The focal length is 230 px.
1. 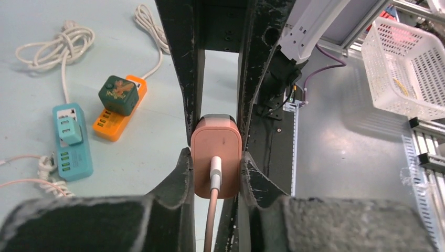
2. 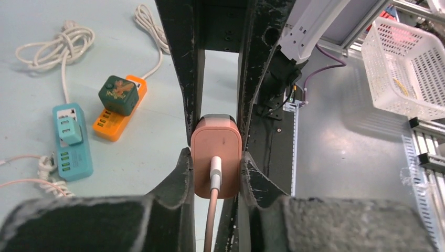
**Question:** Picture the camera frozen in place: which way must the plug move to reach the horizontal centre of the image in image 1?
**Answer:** right

